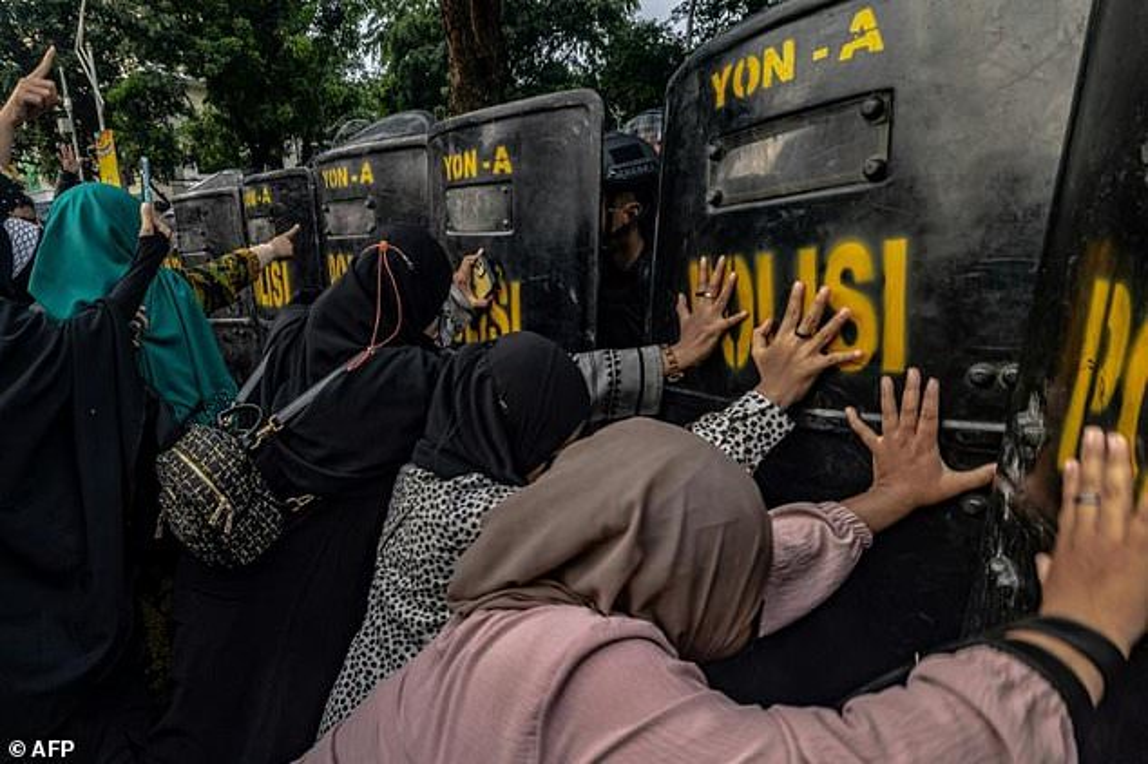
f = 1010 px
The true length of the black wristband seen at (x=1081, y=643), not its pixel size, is 3.7 inches.
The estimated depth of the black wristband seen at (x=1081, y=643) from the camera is 35.4 inches.
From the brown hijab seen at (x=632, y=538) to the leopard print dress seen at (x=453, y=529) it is 16.9 inches.
